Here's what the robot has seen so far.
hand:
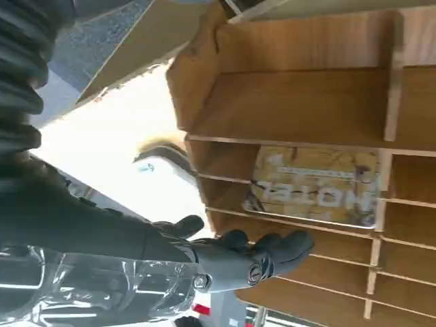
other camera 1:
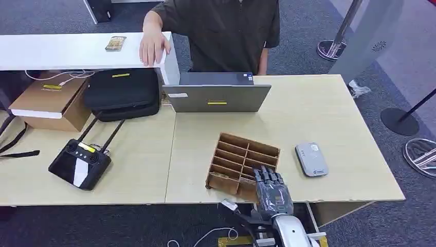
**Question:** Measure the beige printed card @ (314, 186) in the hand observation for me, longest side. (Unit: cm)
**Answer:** about 5.3 cm

